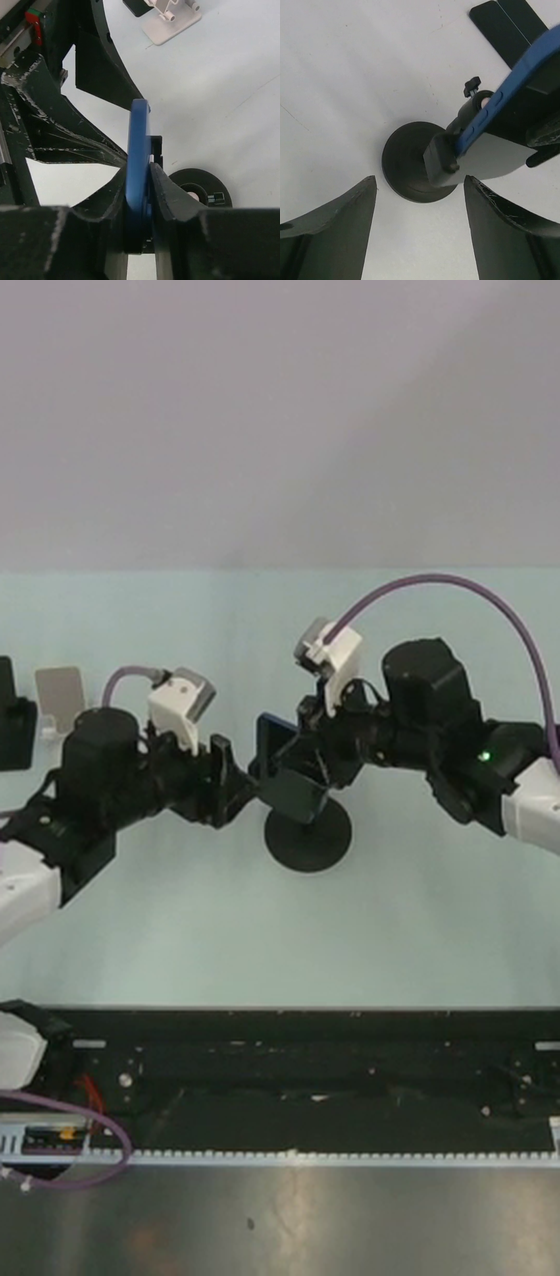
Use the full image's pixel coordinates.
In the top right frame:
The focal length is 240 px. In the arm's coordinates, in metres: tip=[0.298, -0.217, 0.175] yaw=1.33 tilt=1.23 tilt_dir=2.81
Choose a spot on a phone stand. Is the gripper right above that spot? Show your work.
Phone stand: pixel (408, 162)
Spot straight below the gripper: (389, 204)
Offset right in the image ≈ 0.021 m
Offset up in the image ≈ 0.053 m
Image right, in the arm's axes = (cos(yaw), sin(yaw)) = (cos(1.33), sin(1.33)) = (0.238, 0.971)
Image up, in the arm's axes = (-sin(yaw), cos(yaw)) = (-0.971, 0.238)
Move = offset right * image right + offset up * image up = 0.021 * (0.238, 0.971) + 0.053 * (-0.971, 0.238) = (-0.046, 0.033) m
Goal = tip + move = (0.298, -0.217) + (-0.046, 0.033) = (0.252, -0.184) m
Length of the move = sqrt((-0.046)^2 + 0.033^2) = 0.057 m
Lined up (within 0.02 m)? 0.057 >= 0.02, so no
